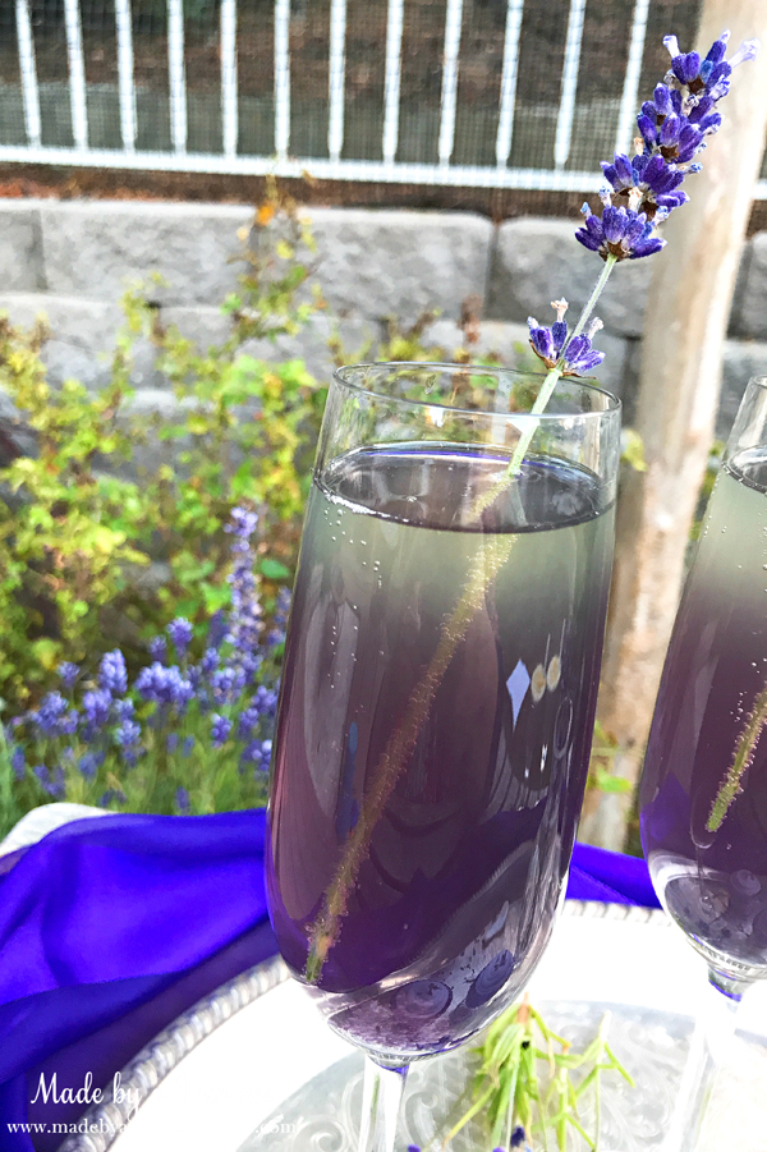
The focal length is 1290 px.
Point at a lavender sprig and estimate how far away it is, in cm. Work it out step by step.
Location: (643, 186)
Opposite edges: (528, 443), (724, 32)
Size in the image = √((724 - 528)² + (443 - 32)²) = 455 px
True size ≈ 8.4 cm
Distance from the camera = focal length × true size / size in the image = 1290 × 8.4 / 455 = 23.8 cm
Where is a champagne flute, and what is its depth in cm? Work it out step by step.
Location: (433, 702)
Opposite edges: (376, 1150), (478, 370)
Size in the image = √((478 - 376)² + (1150 - 370)²) = 787 px
True size ≈ 15.5 cm
Distance from the camera = focal length × true size / size in the image = 1290 × 15.5 / 787 = 25.4 cm
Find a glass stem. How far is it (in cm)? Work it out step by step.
Location: (705, 1060)
Opposite edges: (678, 1151), (728, 976)
Size in the image = √((728 - 678)² + (1151 - 976)²) = 182 px
True size ≈ 4.5 cm
Distance from the camera = focal length × true size / size in the image = 1290 × 4.5 / 182 = 31.9 cm
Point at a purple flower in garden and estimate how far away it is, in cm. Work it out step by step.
Location: (244, 595)
Opposite edges: (242, 508), (248, 680)
Size in the image = √((248 - 242)² + (680 - 508)²) = 172 px
True size ≈ 9.6 cm
Distance from the camera = focal length × true size / size in the image = 1290 × 9.6 / 172 = 72.0 cm
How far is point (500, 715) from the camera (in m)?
0.25
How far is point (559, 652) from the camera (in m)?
0.25
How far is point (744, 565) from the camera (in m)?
0.29
